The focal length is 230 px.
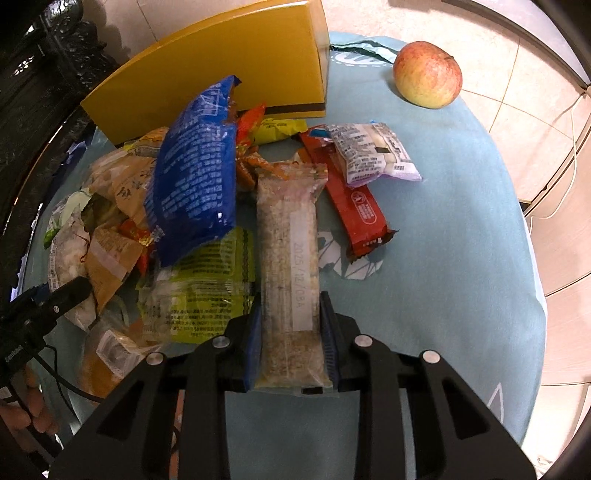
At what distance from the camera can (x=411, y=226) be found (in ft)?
0.446

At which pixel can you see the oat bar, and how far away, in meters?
[288, 266], 0.115 meters

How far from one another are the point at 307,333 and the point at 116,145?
0.377m

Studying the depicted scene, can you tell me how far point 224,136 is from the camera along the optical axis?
10.0 cm

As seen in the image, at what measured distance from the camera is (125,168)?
0.487ft

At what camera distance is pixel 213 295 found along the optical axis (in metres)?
0.128

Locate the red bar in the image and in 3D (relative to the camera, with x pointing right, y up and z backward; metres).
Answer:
(351,199), at (0.037, 0.027, -0.141)

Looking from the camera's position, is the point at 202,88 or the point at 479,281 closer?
the point at 479,281

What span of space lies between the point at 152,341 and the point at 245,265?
88 millimetres

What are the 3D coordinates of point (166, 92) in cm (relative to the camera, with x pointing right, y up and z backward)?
(-13.6, 15.8, -17.4)

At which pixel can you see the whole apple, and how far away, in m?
[428,74], 0.142 m

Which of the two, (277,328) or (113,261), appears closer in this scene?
(277,328)

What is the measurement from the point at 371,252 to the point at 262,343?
8.4 centimetres

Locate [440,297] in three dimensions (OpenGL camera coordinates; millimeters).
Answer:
(88, -33, -112)

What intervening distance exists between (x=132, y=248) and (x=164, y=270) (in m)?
0.030

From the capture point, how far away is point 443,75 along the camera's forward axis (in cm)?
13.6

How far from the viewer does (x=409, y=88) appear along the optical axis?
173mm

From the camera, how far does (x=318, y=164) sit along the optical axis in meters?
0.137

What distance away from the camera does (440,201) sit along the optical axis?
139mm

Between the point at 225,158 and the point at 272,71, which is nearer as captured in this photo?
the point at 225,158
